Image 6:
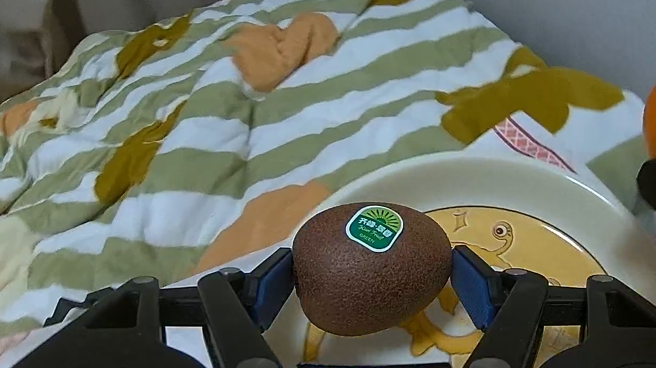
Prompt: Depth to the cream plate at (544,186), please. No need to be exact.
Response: ~20 centimeters.

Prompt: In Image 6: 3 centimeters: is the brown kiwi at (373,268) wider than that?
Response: Yes.

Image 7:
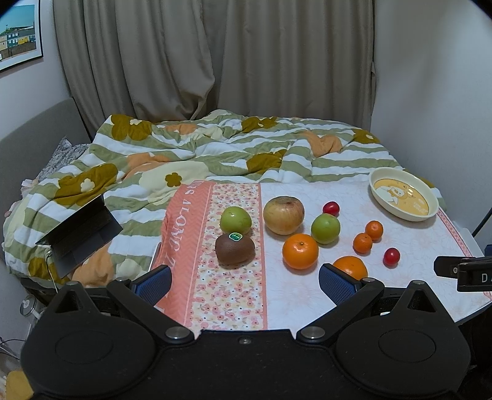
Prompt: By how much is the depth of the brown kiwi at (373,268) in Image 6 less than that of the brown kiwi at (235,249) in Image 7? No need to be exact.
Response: 23 centimeters.

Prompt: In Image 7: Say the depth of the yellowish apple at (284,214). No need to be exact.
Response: ~38 centimeters.

